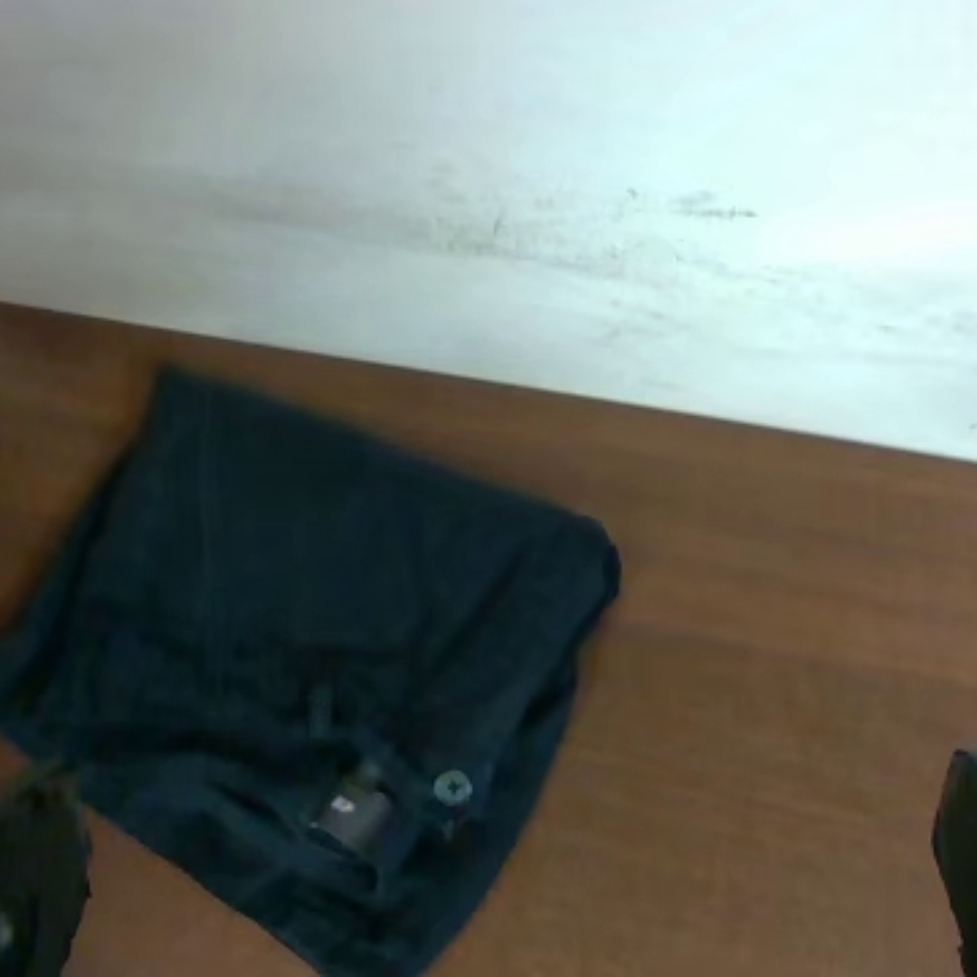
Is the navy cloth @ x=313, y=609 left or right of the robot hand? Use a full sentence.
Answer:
Measured against the claw, the navy cloth @ x=313, y=609 lies left.
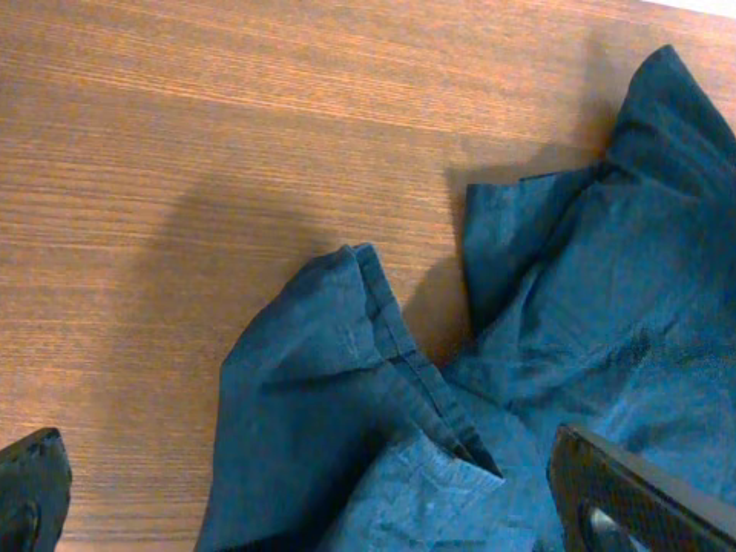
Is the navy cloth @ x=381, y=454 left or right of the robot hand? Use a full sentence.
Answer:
Measured against the claw, the navy cloth @ x=381, y=454 lies right.
